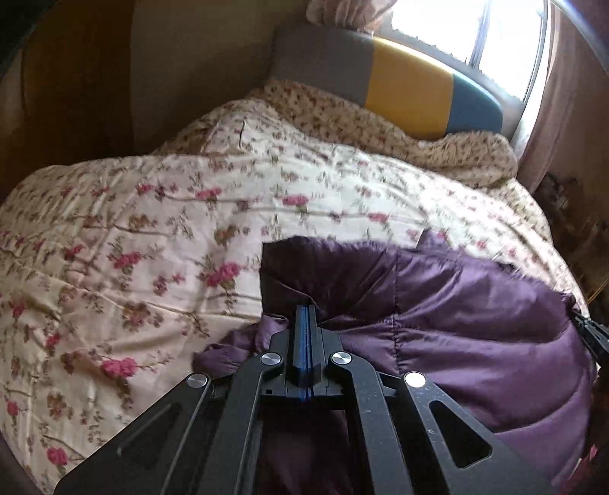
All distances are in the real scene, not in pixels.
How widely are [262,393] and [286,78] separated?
37.09 inches

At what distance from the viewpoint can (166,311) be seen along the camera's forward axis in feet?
0.504

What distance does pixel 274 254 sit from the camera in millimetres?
137

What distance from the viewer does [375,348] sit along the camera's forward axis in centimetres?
12.1

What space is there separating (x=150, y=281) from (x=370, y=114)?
0.845 meters

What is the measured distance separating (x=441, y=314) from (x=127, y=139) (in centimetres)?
172.6

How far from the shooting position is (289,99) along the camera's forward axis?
71.5 centimetres

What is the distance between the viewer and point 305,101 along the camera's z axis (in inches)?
28.40

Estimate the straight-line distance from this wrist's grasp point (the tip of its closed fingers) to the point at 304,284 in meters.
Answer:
0.018

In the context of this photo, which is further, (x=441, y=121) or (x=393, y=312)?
(x=441, y=121)

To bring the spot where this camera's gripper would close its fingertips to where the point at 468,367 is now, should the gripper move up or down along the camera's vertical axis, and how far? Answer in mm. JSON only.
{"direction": "down", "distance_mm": 39}

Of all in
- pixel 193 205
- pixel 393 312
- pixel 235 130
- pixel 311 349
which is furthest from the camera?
pixel 235 130

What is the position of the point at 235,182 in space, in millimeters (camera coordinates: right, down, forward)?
(-84, -88, 270)

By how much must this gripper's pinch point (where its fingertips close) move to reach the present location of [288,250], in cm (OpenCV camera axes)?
(-0.9, -3.7, 0.3)

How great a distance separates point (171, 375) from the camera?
123mm

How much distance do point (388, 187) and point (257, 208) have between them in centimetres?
21.1

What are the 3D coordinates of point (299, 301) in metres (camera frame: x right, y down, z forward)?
(-0.003, 0.026, 0.130)

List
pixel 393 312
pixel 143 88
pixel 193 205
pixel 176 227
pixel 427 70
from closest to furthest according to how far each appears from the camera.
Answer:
pixel 393 312, pixel 176 227, pixel 193 205, pixel 427 70, pixel 143 88

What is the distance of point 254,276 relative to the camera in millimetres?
190

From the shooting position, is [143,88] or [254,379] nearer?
[254,379]

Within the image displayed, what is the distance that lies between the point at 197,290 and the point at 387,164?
0.524 meters

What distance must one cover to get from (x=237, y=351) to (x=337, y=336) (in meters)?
0.063

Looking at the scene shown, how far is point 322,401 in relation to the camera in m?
0.068

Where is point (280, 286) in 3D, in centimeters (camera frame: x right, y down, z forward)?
(-1.4, 1.8, 13.4)

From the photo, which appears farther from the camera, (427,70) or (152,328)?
(427,70)

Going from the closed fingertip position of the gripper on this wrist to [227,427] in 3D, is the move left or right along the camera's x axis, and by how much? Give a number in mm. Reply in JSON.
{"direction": "left", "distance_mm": 20}

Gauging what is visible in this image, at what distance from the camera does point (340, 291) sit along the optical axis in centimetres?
13.6
